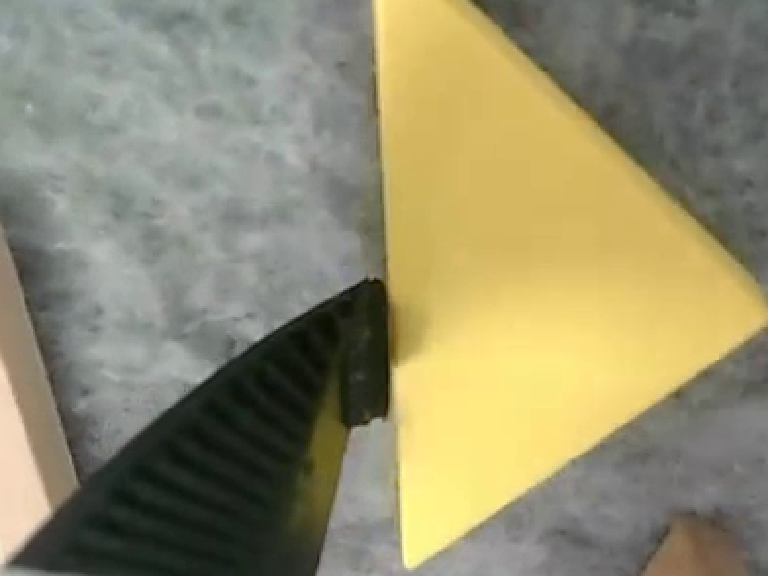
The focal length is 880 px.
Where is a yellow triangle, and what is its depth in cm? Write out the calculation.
Pixel: (561, 294)
Opposite edges: (387, 246), (706, 231)
Apparent span = sqrt((706 - 387)^2 + (246 - 231)^2) = 319 px
Actual span: about 4.0 cm
Distance = focal length * actual span / apparent span = 880 * 4.0 / 319 = 11.0 cm
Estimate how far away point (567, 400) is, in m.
0.118
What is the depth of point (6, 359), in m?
0.119
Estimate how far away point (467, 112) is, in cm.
10.3
